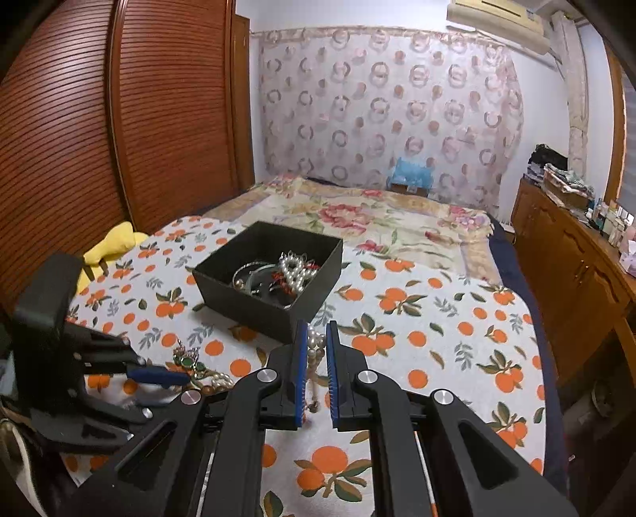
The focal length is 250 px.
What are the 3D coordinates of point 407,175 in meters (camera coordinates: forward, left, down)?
(1.805, -0.741, -0.754)

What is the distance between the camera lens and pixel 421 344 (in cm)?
23.0

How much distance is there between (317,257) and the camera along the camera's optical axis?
312 millimetres

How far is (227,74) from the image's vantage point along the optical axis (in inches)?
38.00

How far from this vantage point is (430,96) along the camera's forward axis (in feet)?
4.64

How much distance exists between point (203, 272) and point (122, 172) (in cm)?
82.5

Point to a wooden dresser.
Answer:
(576, 271)

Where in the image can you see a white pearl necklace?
[315,344]

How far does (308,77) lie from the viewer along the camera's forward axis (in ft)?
5.38

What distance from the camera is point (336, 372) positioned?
83mm

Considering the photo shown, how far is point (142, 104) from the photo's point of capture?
620 millimetres

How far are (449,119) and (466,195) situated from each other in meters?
0.64

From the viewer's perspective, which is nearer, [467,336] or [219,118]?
[467,336]

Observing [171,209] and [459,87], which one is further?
[459,87]

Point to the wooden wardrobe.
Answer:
(99, 119)

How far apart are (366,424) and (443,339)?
0.683ft

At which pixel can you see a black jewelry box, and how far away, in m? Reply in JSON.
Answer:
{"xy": [270, 275], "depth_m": 0.299}

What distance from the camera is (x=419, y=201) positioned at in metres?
1.25

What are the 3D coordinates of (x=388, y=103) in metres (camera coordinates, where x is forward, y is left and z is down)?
(1.582, -0.576, -1.322)

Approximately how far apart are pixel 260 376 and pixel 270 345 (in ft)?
0.55

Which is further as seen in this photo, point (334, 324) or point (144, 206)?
point (144, 206)
